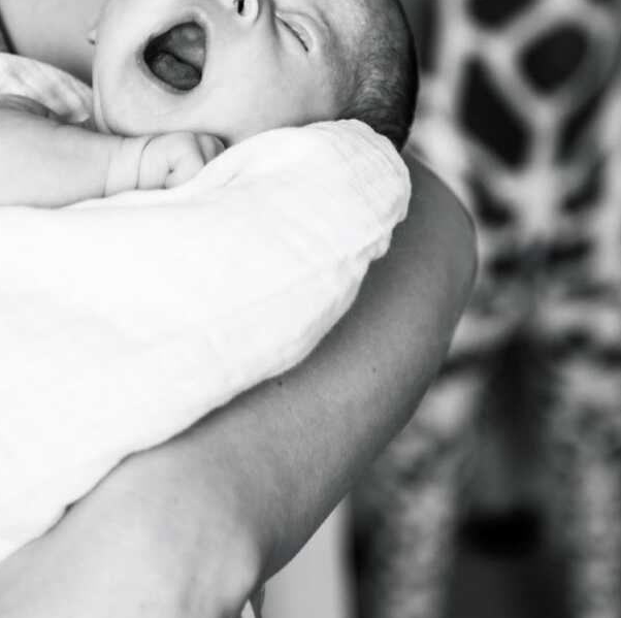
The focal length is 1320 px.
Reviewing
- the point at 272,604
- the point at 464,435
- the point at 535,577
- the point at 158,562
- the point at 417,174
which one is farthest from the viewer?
the point at 535,577

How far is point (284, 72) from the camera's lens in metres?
0.75

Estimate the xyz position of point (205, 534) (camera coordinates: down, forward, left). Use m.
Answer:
(0.10, 0.57, 0.05)

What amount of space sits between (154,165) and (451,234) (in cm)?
27

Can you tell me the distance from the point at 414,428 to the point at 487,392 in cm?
85

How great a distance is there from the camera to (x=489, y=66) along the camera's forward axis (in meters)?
1.92

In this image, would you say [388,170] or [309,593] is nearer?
[388,170]

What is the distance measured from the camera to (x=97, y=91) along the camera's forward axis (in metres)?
0.74

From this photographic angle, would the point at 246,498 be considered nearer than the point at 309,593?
Yes

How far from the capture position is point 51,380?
0.59 m

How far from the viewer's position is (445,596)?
8.51ft

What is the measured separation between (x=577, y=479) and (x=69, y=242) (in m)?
1.66

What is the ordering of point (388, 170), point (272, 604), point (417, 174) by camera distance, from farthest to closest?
point (272, 604) → point (417, 174) → point (388, 170)

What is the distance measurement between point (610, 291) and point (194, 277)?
4.86ft

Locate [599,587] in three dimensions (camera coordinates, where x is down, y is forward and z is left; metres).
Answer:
(0.45, 2.17, -0.47)

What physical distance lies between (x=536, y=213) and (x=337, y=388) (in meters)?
1.31

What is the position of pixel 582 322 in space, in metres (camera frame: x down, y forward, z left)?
(0.02, 2.02, -0.41)

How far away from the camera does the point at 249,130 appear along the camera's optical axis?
747mm

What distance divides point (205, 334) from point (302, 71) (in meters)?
0.23

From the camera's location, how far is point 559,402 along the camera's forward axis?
2111mm

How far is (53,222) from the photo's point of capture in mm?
621

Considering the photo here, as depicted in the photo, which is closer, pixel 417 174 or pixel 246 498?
pixel 246 498

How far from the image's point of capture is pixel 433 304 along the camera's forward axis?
81 cm
